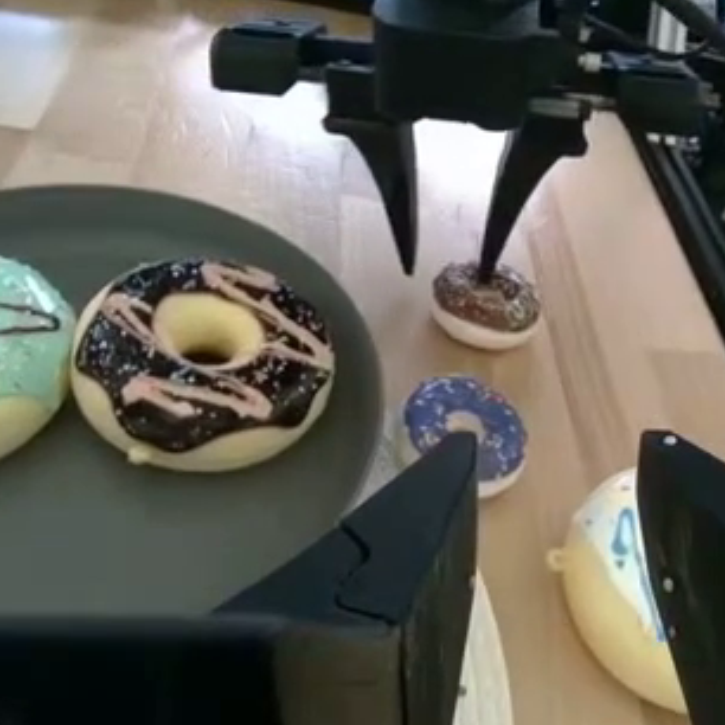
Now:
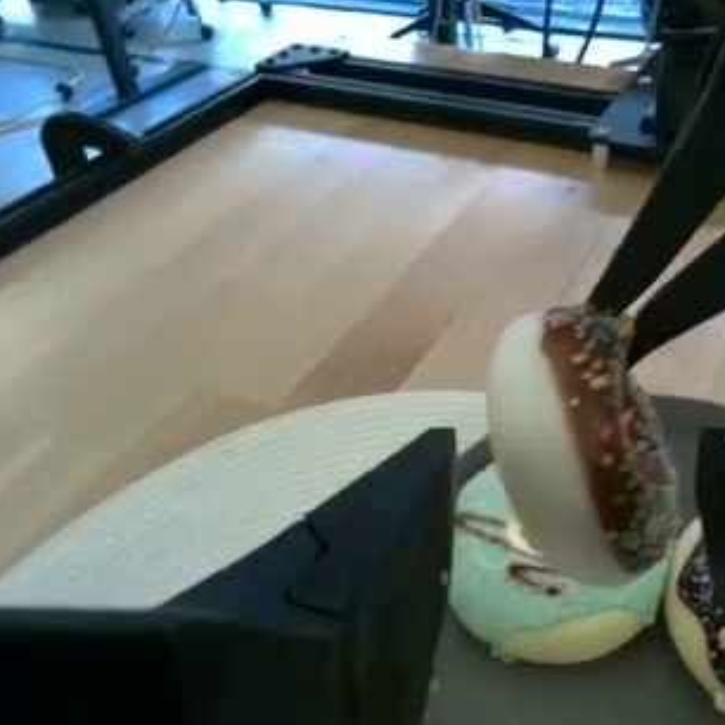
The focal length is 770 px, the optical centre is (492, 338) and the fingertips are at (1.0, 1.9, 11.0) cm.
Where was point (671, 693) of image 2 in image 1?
[98, 469]
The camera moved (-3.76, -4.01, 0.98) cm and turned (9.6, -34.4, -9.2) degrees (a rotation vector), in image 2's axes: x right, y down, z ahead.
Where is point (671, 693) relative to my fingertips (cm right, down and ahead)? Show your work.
Match in image 1: (98, 469)
Lens distortion: small
Without the rotation = (98, 469) rotated by (-9.6, 34.4, 9.2) degrees = (561, 562)
Shift in y = 562 - 693 = -131 px
Pixels from centre = 562 - 338 = 224 px
Depth = (focal length * move down - pixels from centre * move ahead) / shift = (770 * (-4.01) - 224 * 0.98) / (-131) = (-3087.7 - 219.52) / (-131) = -3307.22 / (-131) = 25.2 cm
Right of the camera = (x - centre x) * depth / focal length = (671 - 492) * 25.2 / 770 = 5.9 cm
Down from the camera = (y - centre y) * depth / focal length = (693 - 338) * 25.2 / 770 = 11.6 cm
From the fingertips = (right, down, depth) - fingertips = (5.9, 11.6, 25.2) - (1.0, 1.9, 11.0) = (4.9, 9.7, 14.2) cm
If I closed now, would that point be between the fingertips? no
